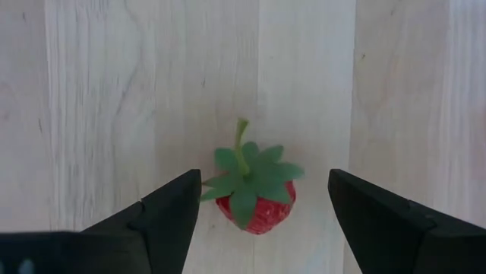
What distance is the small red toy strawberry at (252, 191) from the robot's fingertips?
The gap is 0.021 m.
